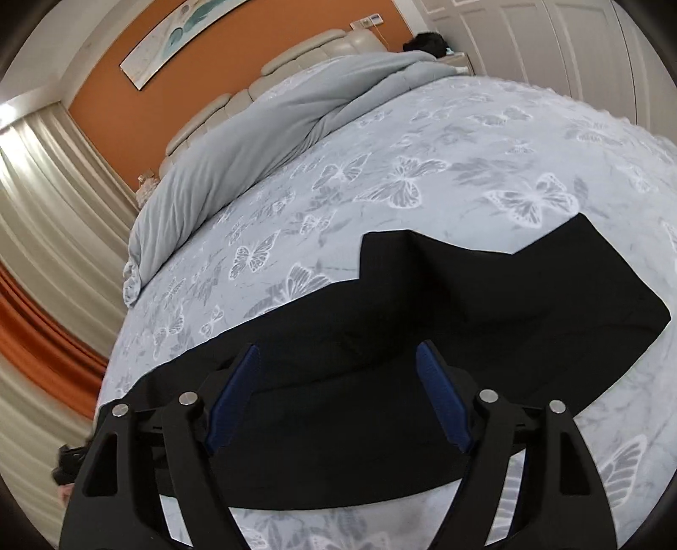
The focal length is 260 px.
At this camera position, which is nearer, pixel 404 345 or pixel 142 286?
pixel 404 345

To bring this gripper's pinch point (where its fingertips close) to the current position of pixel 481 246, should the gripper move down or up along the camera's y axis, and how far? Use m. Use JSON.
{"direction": "up", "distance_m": 0.065}

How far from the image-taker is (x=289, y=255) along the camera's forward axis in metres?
0.420

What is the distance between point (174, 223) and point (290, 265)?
2.293ft

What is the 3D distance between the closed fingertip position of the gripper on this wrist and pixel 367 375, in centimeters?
9.7

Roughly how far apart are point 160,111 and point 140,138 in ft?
1.031

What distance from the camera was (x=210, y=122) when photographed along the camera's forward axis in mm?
1390

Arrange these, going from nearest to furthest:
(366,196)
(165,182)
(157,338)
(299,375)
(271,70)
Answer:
(299,375) → (366,196) → (157,338) → (165,182) → (271,70)

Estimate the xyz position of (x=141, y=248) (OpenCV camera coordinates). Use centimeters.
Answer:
(-82.5, -10.9, 87.2)

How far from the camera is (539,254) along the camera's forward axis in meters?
0.189

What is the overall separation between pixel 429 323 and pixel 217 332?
33.3 centimetres

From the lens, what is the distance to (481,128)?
0.377 meters

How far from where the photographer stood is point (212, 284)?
0.518 metres

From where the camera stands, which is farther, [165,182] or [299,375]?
[165,182]

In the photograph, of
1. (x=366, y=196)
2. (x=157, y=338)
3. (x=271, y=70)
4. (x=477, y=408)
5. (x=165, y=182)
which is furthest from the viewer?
(x=271, y=70)

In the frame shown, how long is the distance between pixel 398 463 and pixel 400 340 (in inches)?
4.08

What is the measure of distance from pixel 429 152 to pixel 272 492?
0.534 m

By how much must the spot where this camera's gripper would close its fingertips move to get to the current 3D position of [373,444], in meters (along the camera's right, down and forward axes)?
(0.028, 0.095, 0.041)

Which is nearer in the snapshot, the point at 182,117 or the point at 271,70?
the point at 271,70

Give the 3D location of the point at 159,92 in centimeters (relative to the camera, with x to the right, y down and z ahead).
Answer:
(-138.0, -141.8, 129.2)

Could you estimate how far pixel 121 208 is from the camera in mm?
1635

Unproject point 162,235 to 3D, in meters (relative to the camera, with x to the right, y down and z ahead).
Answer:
(-0.663, -0.152, 0.827)

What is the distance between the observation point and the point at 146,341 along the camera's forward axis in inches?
22.03

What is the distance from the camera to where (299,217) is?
48.7 cm

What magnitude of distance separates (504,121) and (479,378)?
47.3 centimetres

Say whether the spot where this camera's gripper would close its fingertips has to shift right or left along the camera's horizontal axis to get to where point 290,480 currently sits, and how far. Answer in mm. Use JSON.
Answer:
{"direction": "left", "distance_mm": 42}

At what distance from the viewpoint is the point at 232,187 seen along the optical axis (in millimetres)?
818
